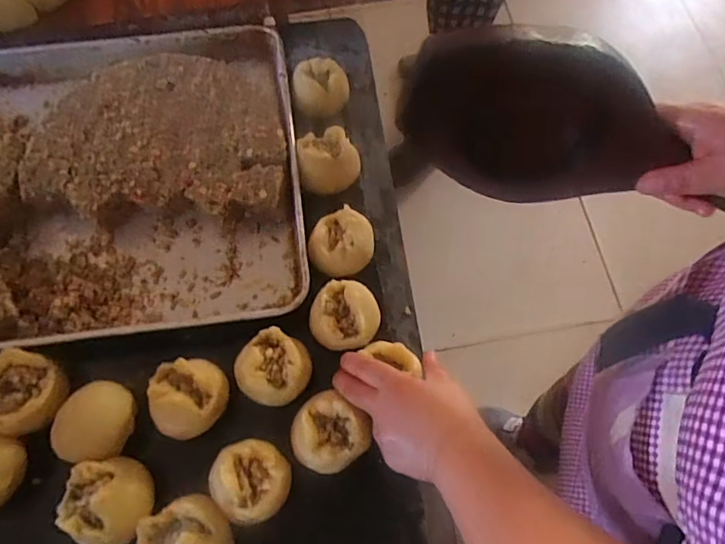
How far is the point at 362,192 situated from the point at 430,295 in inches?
27.79

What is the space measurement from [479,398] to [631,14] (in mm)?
1450

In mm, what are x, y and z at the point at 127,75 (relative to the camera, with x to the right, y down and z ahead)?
(-295, -246, 624)

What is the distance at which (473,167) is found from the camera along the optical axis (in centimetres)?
40.0

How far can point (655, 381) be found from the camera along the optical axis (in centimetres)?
33.9

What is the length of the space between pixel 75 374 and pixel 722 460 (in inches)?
24.75

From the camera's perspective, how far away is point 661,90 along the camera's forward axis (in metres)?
1.678

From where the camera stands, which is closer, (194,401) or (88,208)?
(194,401)

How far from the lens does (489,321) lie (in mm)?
1312

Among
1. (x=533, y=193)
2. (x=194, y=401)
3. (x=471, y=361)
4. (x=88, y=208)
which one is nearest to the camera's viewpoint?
(x=533, y=193)

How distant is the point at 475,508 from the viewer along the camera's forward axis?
1.097 feet

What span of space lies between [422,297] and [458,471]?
937 mm

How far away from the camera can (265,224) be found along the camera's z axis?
1.972ft

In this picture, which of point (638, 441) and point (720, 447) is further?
point (638, 441)

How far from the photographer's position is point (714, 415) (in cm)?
20.3

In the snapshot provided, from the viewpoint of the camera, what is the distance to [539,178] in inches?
15.97

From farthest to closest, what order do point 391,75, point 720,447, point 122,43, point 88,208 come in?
point 391,75 → point 122,43 → point 88,208 → point 720,447

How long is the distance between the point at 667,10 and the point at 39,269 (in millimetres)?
2065

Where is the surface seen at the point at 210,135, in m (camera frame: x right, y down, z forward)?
(-0.180, -0.162, 0.590)

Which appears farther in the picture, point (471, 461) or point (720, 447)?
point (471, 461)

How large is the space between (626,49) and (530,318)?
1.062 m

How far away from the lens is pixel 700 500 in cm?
19.7

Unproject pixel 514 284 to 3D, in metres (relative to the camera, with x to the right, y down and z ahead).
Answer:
(0.407, 0.034, 1.328)
